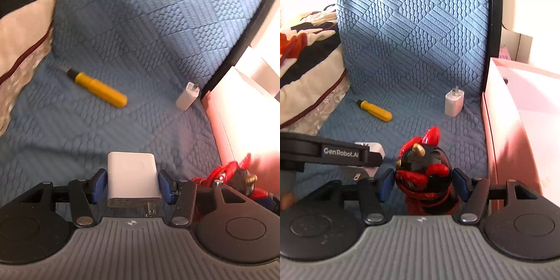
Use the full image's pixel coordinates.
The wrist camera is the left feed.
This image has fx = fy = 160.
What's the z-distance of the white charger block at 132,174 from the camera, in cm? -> Its depth is about 13.3 centimetres.
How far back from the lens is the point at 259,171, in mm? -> I'd say 191 millimetres.
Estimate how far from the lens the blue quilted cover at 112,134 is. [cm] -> The depth is 23.8 centimetres.
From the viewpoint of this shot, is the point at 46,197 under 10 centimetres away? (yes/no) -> Yes.
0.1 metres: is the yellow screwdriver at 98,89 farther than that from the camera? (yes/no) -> Yes.
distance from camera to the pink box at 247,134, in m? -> Looks like 0.222 metres.
